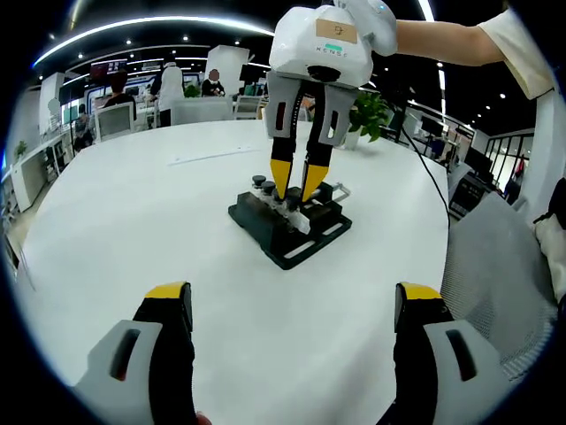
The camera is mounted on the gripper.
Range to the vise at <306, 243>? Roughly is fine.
approx. 0.24 m
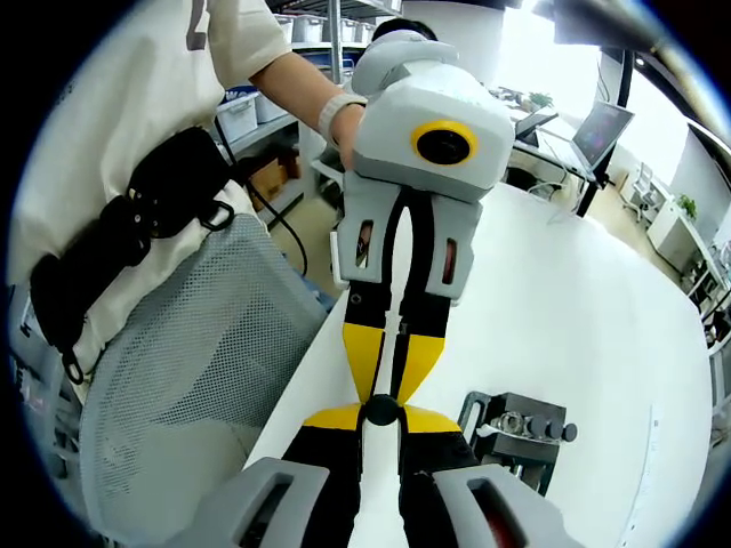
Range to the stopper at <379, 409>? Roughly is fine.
approx. 0.11 m
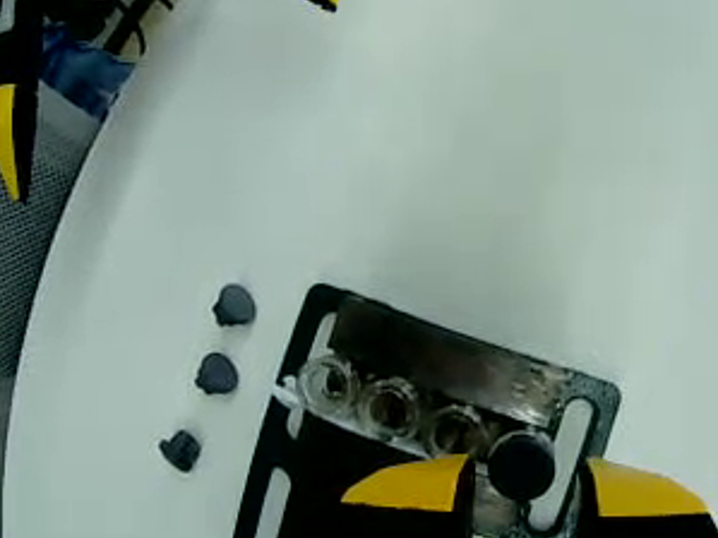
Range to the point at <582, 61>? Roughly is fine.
approx. 0.22 m
